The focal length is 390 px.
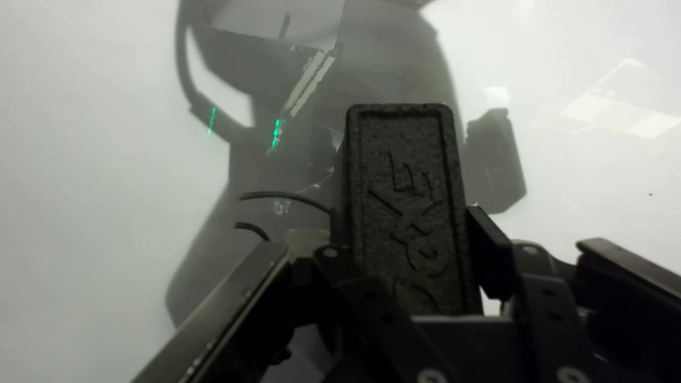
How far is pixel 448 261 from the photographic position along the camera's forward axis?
0.150 meters

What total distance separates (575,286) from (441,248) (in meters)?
0.047

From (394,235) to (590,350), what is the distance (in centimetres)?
8.3

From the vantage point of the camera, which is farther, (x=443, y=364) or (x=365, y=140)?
(x=365, y=140)

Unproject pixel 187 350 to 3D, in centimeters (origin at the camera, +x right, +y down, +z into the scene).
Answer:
(-3.3, 3.4, 8.3)

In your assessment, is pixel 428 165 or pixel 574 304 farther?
pixel 428 165

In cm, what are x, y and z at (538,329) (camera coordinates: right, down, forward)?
(4.3, 2.9, 8.4)

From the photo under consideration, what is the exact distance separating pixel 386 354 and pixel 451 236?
0.291ft

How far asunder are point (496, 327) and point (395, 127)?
10.4 centimetres

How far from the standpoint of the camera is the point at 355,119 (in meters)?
0.175

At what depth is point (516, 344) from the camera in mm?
88

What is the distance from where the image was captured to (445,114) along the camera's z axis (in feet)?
0.585

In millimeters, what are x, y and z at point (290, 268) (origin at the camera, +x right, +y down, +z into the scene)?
(-15, 24, 120)

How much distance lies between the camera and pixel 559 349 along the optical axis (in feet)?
0.251

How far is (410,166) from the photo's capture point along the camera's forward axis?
16.8 cm

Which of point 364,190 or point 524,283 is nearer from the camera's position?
point 524,283

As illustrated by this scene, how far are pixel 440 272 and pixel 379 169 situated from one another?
0.161 ft

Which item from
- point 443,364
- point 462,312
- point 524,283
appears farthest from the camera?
point 462,312

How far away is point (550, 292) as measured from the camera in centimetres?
9.7

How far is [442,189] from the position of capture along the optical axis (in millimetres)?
165

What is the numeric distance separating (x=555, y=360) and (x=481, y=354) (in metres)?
0.016

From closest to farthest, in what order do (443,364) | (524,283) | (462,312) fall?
(443,364), (524,283), (462,312)

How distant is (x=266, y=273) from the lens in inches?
4.33
